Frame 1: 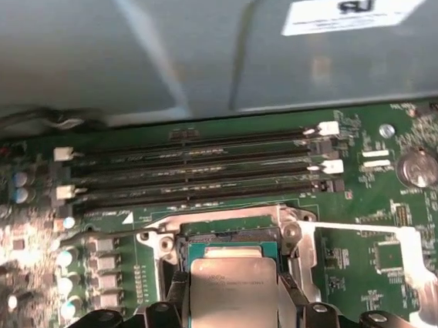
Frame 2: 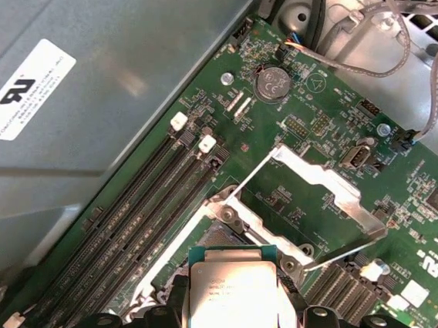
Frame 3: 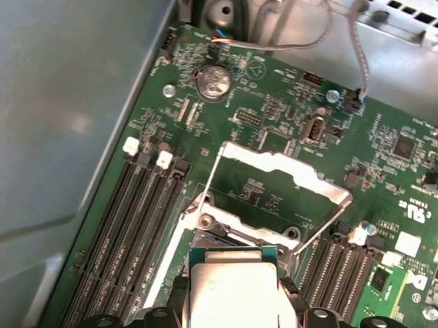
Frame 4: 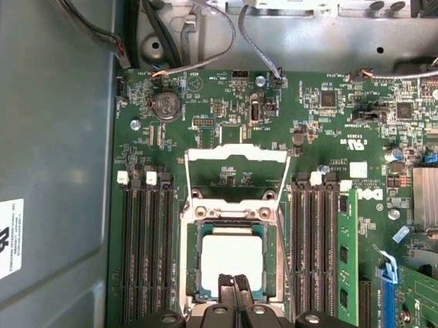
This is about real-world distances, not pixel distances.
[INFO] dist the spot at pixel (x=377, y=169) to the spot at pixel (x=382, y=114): 4.2 cm
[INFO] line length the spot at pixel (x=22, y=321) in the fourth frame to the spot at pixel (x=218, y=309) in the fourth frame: 8.8 cm
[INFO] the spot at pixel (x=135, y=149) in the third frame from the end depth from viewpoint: 18.8 cm
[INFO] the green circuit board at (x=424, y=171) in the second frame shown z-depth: 18.6 cm
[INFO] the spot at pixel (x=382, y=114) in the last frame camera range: 23.0 cm
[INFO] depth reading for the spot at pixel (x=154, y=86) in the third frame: 18.8 cm
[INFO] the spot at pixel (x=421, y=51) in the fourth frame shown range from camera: 24.7 cm
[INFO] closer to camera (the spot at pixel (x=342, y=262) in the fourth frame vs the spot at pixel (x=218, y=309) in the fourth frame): the spot at pixel (x=218, y=309) in the fourth frame
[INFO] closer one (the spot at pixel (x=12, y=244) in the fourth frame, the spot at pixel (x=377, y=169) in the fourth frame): the spot at pixel (x=12, y=244) in the fourth frame
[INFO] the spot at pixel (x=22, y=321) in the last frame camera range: 13.0 cm
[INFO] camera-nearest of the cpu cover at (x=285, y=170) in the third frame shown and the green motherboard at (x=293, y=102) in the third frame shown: the cpu cover
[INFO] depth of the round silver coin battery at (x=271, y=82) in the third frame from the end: 18.2 cm
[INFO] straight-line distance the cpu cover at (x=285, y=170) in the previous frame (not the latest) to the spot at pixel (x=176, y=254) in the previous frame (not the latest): 9.0 cm
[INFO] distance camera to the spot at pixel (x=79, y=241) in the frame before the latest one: 18.3 cm
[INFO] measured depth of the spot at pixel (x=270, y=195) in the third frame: 18.4 cm
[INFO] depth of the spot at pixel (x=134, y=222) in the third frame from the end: 18.3 cm
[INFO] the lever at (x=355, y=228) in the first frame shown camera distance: 17.6 cm
